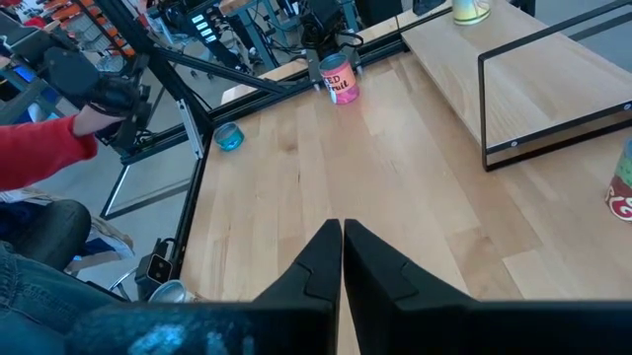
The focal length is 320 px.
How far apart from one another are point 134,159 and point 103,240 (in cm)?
77.7

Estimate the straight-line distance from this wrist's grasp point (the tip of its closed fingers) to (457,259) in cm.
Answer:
32.4

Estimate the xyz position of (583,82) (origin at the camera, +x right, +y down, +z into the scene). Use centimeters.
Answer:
(35.6, -12.2, 42.0)

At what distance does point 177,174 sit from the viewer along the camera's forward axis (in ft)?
8.043

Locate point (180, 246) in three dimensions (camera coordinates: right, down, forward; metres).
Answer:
(-0.248, 0.132, 0.588)

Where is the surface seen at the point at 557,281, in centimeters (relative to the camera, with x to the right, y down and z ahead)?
(24.9, 11.0, 32.5)

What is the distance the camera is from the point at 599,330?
3.4cm

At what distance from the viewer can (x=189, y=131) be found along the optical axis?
0.777 m

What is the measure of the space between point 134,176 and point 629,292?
3.027 metres

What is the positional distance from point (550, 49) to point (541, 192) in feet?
0.809

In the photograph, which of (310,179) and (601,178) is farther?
(310,179)

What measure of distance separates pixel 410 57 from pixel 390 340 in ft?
2.377

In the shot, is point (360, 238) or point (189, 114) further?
point (189, 114)

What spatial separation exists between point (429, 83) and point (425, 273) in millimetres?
621

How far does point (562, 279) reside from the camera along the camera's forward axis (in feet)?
1.064

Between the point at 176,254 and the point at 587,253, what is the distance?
587 mm

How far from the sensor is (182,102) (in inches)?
30.61

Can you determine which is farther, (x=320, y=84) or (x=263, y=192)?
(x=320, y=84)

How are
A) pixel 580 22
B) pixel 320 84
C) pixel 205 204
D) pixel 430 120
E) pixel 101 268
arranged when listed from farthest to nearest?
1. pixel 101 268
2. pixel 320 84
3. pixel 205 204
4. pixel 430 120
5. pixel 580 22

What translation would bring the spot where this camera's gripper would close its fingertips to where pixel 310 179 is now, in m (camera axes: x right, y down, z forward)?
(-0.019, -0.009, 0.462)

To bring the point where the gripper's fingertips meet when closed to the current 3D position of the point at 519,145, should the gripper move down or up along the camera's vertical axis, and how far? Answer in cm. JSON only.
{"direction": "up", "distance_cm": 5.6}

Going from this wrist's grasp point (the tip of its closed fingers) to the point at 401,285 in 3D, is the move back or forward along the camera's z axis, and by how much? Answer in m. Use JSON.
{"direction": "back", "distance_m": 0.046}

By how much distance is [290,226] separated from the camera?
51.8cm

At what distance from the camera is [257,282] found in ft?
1.542

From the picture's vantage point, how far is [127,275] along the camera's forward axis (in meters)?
1.615

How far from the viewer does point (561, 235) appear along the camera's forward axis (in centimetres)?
35.2

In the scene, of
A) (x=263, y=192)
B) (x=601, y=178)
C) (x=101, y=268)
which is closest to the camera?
(x=601, y=178)
